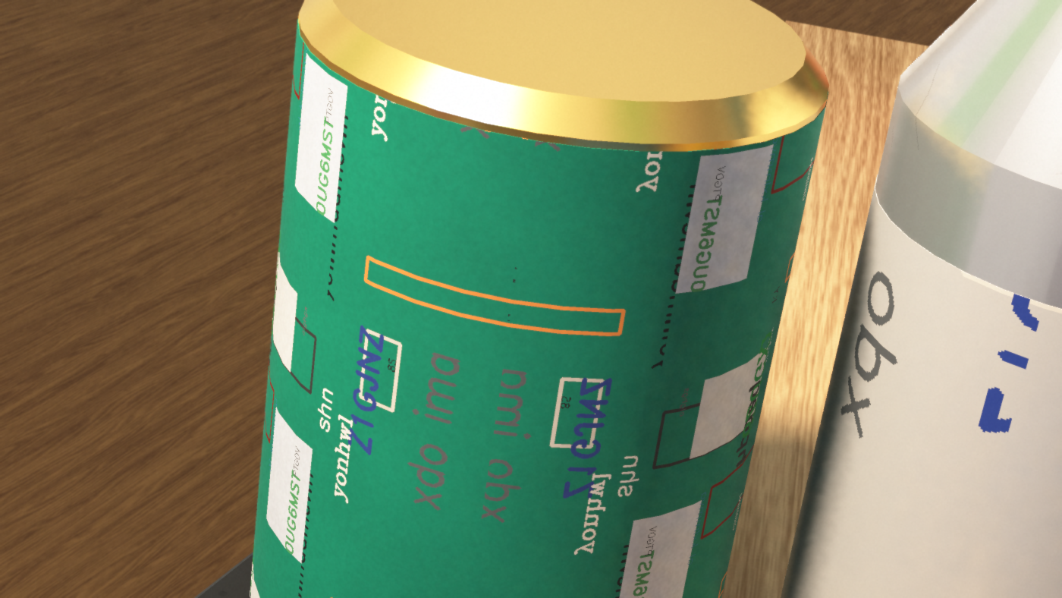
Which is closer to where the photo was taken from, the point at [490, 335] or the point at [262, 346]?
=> I'd say the point at [490, 335].
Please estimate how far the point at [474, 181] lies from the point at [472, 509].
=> 0.047 m or so.
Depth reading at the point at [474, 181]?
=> Estimated at 0.237 m.
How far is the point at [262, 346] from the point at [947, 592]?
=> Somewhere around 1.864 m.
